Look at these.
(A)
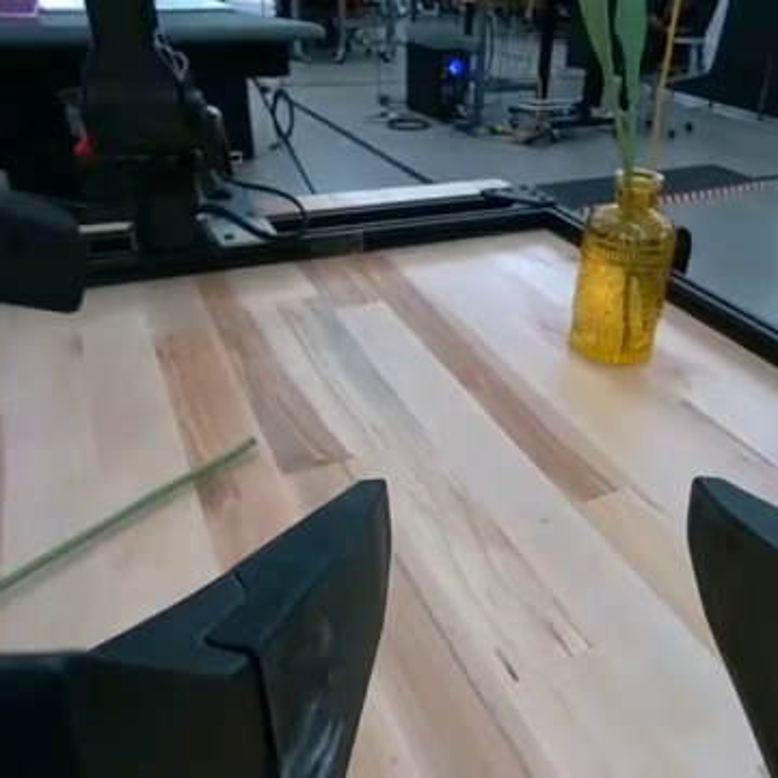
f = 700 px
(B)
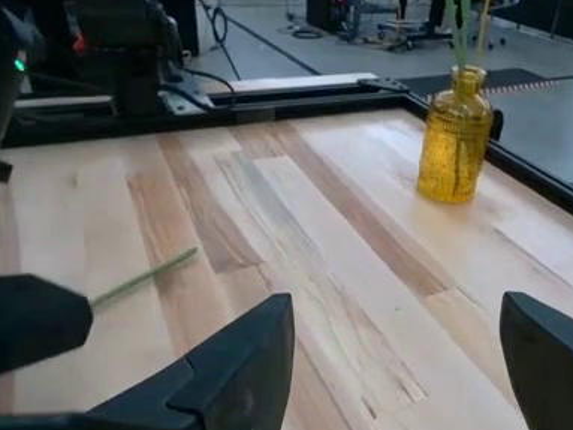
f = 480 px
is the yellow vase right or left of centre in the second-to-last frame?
right
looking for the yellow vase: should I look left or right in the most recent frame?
right
